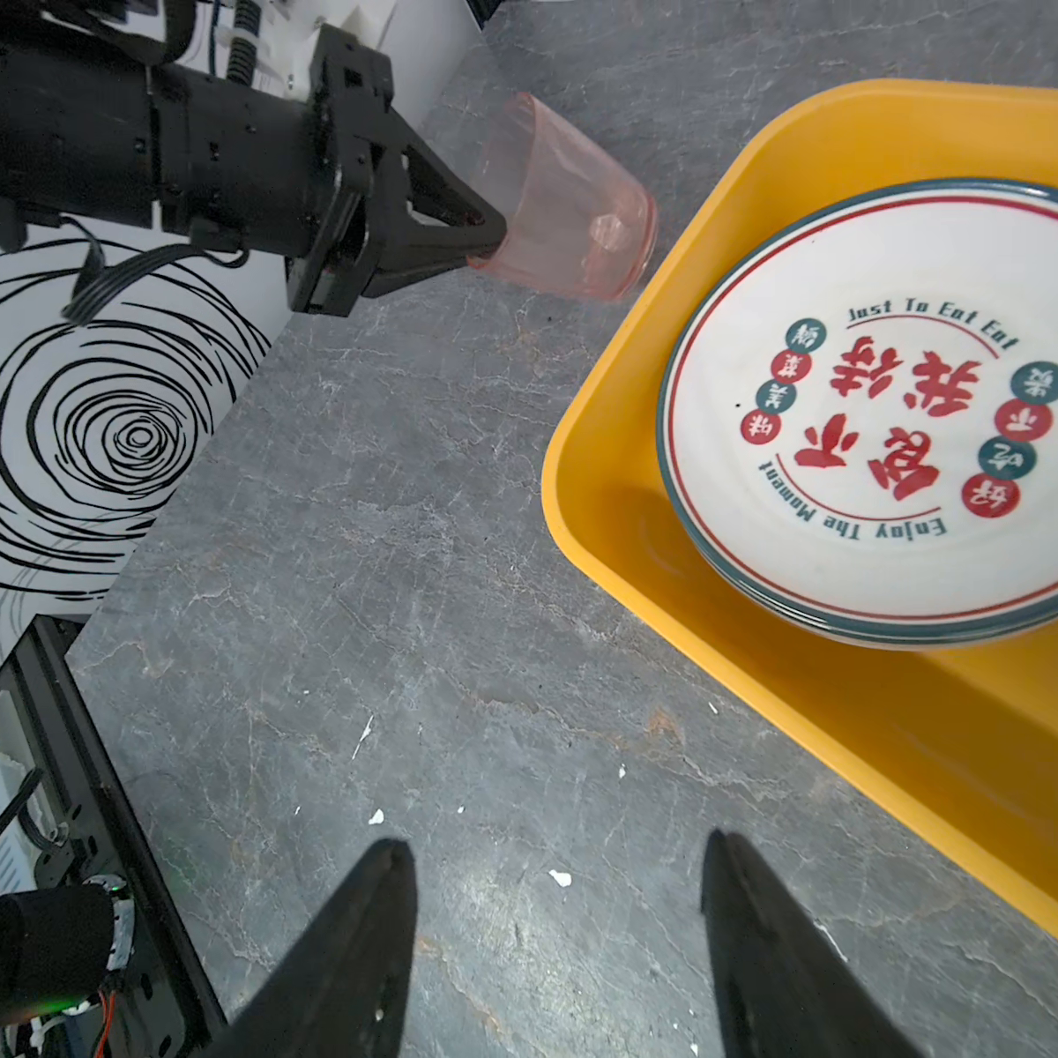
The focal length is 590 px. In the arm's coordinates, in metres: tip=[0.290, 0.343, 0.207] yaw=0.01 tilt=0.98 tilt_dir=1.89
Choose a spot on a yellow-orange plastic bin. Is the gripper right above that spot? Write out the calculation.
Yellow-orange plastic bin: at (607, 512)
Going straight down, the gripper lands at: (741, 839)
Error right in the image ≈ -0.041 m
Error up in the image ≈ 0.138 m
Image right, in the arm's axes = (cos(yaw), sin(yaw)) = (cos(0.01), sin(0.01)) = (1.000, 0.010)
Image up, in the arm's axes = (-sin(yaw), cos(yaw)) = (-0.010, 1.000)
Move = error right × image right + error up × image up = -0.041 × (1.000, 0.010) + 0.138 × (-0.010, 1.000) = (-0.042, 0.138) m
Target = tip + move = (0.290, 0.343) + (-0.042, 0.138) = (0.248, 0.481) m
Length of the move = √((-0.042)² + 0.138²) = 0.144 m
Lined up (within 0.02 m)? 0.144 ≥ 0.02, so no
